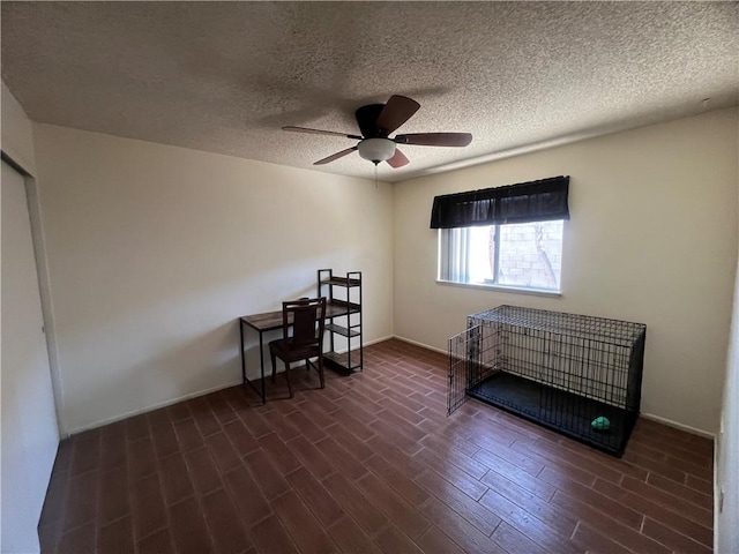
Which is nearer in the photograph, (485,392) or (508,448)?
(508,448)

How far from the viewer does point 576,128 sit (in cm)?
255

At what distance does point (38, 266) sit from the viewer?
7.49ft

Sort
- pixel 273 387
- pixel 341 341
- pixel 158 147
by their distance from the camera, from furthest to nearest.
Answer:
pixel 341 341, pixel 273 387, pixel 158 147

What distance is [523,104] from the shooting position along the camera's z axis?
211cm

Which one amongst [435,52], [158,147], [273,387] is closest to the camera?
[435,52]

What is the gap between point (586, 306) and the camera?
2912 mm

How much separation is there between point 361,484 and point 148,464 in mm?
1547

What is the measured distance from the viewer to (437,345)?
4.29 meters

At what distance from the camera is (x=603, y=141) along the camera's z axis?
270 centimetres

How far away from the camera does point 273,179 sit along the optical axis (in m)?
3.46

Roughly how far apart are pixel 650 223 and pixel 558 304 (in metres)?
1.02

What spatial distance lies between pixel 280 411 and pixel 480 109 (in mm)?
3027

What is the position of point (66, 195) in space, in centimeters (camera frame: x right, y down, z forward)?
(-240, -64, 239)

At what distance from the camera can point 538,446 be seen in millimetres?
2295

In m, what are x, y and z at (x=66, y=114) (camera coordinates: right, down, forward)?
(-2.16, -1.16, 2.15)

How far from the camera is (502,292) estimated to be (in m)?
3.52

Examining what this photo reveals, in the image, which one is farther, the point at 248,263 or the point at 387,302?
the point at 387,302

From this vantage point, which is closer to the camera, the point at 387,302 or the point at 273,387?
the point at 273,387

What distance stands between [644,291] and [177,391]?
438cm

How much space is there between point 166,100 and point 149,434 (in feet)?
8.40

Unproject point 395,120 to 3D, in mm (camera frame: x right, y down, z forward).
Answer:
(165, -995, 1920)

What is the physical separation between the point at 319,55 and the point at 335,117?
0.73 metres
